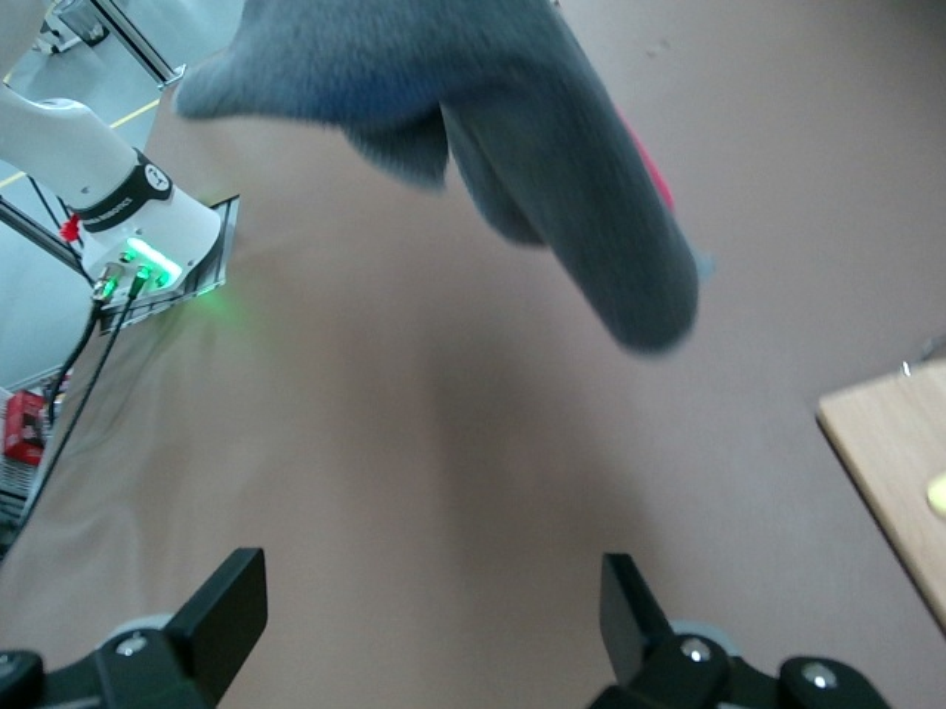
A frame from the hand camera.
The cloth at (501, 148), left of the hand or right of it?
That's right.

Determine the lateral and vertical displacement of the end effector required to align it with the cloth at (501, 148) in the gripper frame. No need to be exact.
Shift 2 cm to the right and 13 cm up.

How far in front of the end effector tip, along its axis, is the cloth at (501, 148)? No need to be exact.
6 cm more.

